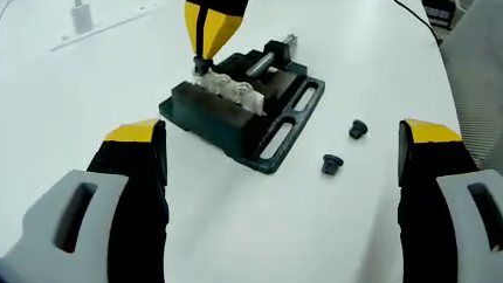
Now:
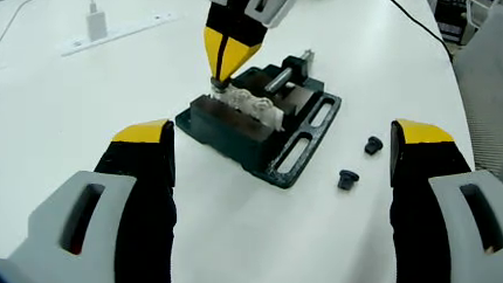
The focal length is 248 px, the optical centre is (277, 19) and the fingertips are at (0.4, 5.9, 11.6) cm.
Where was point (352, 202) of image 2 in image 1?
[337, 188]
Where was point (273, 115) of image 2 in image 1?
[253, 99]
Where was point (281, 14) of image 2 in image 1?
out of view
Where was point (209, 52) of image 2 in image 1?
[190, 26]
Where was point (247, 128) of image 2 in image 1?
[228, 113]
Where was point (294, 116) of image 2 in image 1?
[275, 100]
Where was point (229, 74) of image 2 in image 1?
[210, 52]
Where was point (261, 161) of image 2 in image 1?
[244, 147]
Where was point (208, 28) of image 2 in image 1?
[188, 3]
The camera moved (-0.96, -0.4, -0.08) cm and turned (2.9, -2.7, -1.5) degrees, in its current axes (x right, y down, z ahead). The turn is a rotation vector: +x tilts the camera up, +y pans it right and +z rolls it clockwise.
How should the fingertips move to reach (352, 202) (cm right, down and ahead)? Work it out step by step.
In image 1: (337, 188)
Lens distortion: too large to triangulate
Depth by eye ~ 16.2 cm
Right of the camera ~ 6.4 cm
Down from the camera ~ 15.7 cm
Offset = (right, down, depth) - fingertips = (6.4, 15.7, 16.2) - (0.4, 5.9, 11.6) = (6.0, 9.8, 4.6) cm
Would closing now pinch that exact spot? no
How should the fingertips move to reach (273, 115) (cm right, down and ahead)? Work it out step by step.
In image 1: (253, 99)
Lens distortion: small
With the camera's turn undone = (253, 99) rotated by (-2.9, 2.7, 1.5) degrees = (262, 112)
Disparity in x = 262 - 273 = -11 px
Pixels from centre = 262 - 277 = -15 px
Depth = (focal length * move right - pixels from centre * move ahead) / disparity = (248 * (-0.96) - (-15) * (-0.08)) / (-11) = (-238.08 - 1.2) / (-11) = -239.28 / (-11) = 21.8 cm
Right of the camera ~ -0.4 cm
Down from the camera ~ 8.9 cm
Offset = (right, down, depth) - fingertips = (-0.4, 8.9, 21.8) - (0.4, 5.9, 11.6) = (-0.8, 3.0, 10.2) cm
Would closing now pinch that exact spot? no
